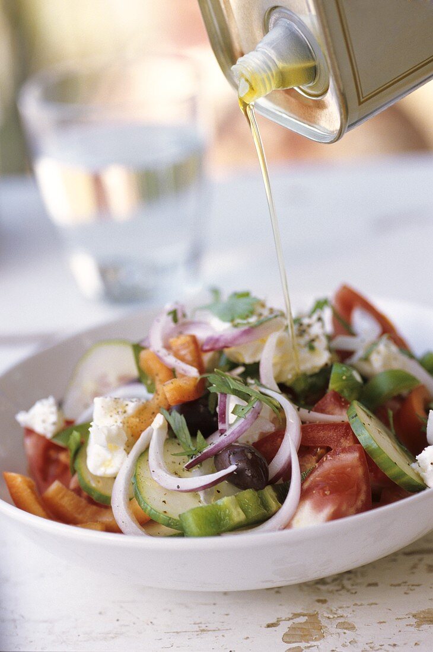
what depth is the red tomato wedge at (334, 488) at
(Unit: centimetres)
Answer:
approximately 33.0 cm
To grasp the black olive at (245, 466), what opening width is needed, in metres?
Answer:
approximately 0.016 m
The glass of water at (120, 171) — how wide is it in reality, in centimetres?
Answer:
approximately 8.1 cm
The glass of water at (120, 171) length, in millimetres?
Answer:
approximately 116 mm
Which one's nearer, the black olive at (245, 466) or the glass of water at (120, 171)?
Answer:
the black olive
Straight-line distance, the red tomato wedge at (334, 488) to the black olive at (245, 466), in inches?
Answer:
approximately 1.1 in
